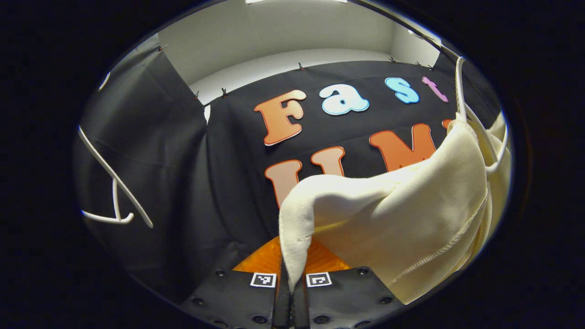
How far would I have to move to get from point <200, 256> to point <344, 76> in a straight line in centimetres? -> about 119 centimetres
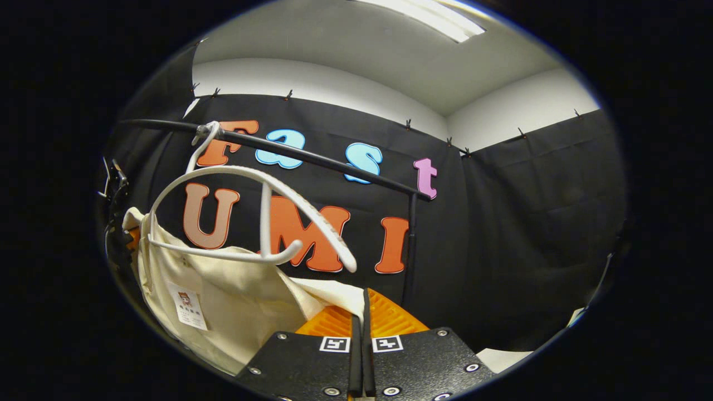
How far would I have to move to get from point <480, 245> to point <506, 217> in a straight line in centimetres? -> about 26 centimetres
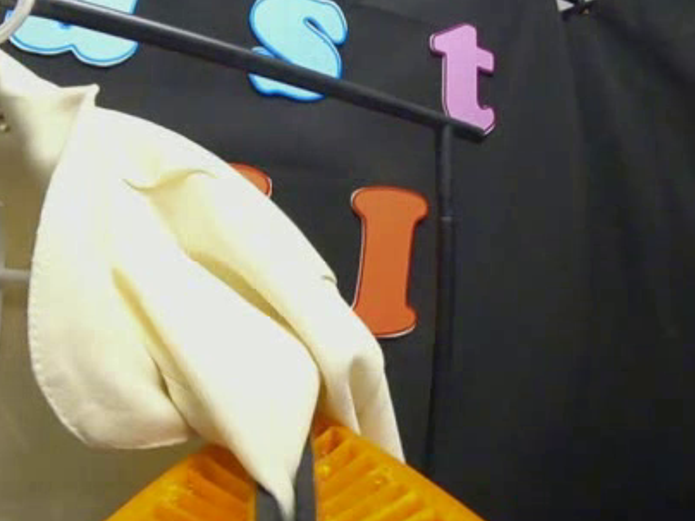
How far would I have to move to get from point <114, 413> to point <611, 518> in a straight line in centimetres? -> about 136 centimetres
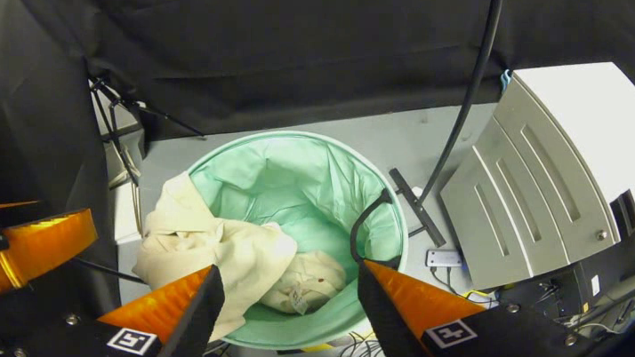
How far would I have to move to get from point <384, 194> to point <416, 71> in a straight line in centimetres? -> about 74 centimetres
